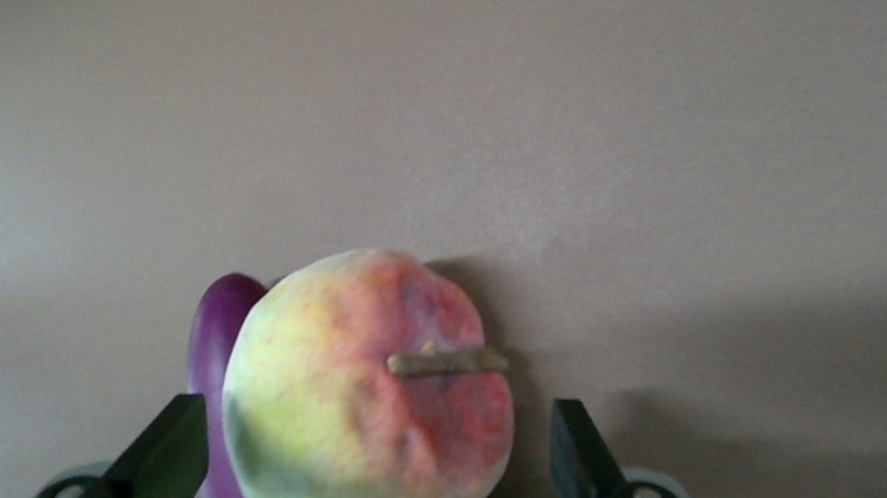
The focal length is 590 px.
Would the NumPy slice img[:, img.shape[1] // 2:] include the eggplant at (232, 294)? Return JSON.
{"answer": "no"}
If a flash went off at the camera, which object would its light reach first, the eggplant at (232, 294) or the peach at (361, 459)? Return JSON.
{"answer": "the peach"}
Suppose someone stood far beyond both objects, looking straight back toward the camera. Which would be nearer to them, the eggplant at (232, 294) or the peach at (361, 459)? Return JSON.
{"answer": "the eggplant"}
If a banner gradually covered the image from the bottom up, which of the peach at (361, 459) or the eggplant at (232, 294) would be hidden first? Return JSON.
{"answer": "the peach"}
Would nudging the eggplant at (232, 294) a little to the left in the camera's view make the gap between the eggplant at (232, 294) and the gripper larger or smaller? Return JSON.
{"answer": "larger"}
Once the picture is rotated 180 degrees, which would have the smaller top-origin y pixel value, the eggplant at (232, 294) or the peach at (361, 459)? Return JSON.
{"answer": "the peach"}
